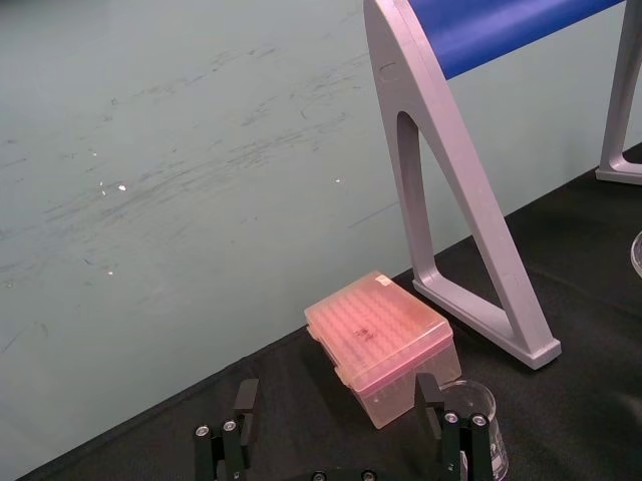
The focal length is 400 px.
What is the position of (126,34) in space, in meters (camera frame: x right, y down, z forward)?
(-0.277, -0.290, 0.553)

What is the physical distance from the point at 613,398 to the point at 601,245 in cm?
16.1

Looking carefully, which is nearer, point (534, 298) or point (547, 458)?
point (547, 458)

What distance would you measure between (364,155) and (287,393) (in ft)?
1.52

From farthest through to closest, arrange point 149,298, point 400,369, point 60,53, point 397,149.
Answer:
point 149,298, point 60,53, point 397,149, point 400,369

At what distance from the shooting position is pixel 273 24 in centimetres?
60.3

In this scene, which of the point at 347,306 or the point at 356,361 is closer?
the point at 356,361

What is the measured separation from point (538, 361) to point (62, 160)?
0.64 metres

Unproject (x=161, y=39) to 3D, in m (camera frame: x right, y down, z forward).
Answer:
(-0.235, -0.289, 0.566)

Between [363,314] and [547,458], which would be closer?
[547,458]

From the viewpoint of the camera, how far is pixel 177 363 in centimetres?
72.0

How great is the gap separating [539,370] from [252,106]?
537 mm

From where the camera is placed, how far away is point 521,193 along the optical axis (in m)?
0.82

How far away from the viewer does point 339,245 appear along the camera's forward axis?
741 mm

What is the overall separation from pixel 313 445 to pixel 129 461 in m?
0.19

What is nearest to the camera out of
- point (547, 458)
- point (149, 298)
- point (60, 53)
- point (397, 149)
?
point (547, 458)

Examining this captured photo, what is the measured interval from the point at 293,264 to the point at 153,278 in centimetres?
23.8

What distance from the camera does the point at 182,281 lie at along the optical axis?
0.68m

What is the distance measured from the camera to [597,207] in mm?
391

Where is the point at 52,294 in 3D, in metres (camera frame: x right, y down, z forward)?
(-0.432, 0.085, 0.626)

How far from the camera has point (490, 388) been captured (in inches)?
10.84

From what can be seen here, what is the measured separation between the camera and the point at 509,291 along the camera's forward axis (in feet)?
0.85

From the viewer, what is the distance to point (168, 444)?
36.5cm
